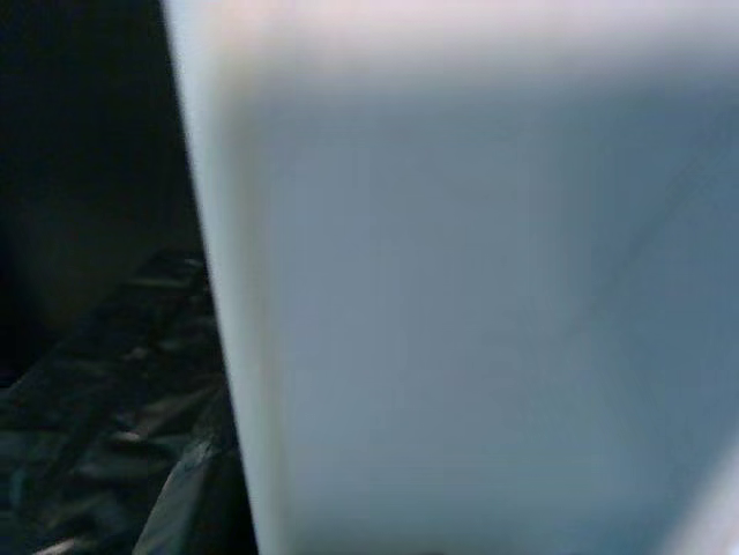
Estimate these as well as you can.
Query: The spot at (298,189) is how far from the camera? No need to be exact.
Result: The range from the camera to the spot at (298,189) is 2 inches.
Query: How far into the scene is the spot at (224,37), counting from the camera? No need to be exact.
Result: From the lens, the spot at (224,37) is about 3 inches away.
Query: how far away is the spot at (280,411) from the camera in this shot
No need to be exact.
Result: The depth at the spot at (280,411) is 3 inches.
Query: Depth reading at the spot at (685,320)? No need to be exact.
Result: The spot at (685,320) lies at roughly 2 inches from the camera.
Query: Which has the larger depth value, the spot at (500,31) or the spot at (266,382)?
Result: For the spot at (500,31) versus the spot at (266,382), the deeper object is the spot at (266,382).
